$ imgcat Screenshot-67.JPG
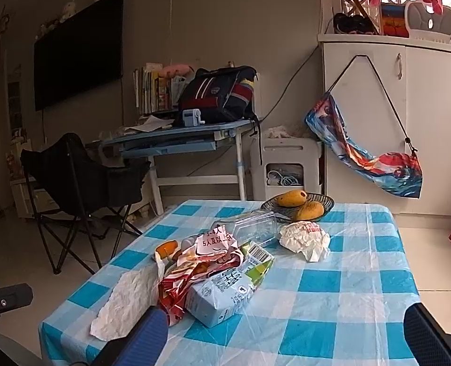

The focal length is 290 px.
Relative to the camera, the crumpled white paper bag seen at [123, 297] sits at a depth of 38 centimetres.
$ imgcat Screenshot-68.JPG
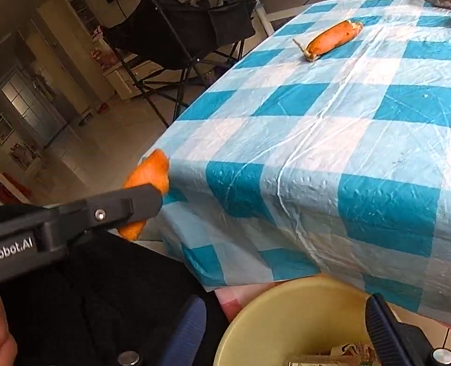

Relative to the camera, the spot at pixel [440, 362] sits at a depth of 5 centimetres.
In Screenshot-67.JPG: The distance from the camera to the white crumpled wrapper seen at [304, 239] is 44 centimetres.
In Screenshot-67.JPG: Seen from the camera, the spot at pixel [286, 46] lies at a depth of 152 centimetres.
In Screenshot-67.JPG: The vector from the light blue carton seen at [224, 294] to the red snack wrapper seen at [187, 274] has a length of 5 centimetres.
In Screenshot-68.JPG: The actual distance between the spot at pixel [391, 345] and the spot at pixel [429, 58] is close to 24 centimetres.
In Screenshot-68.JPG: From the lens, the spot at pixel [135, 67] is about 220 centimetres away.
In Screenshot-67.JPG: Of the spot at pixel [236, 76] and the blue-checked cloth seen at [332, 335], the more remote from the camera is the spot at pixel [236, 76].
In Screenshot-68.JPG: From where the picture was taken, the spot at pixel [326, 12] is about 41 centimetres away.
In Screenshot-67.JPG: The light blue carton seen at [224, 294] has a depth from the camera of 31 centimetres.
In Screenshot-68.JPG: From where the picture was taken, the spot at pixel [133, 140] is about 187 centimetres away.
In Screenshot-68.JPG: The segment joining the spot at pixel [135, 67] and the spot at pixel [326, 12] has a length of 213 centimetres.
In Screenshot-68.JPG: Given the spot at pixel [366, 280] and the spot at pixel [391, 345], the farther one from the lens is the spot at pixel [366, 280].
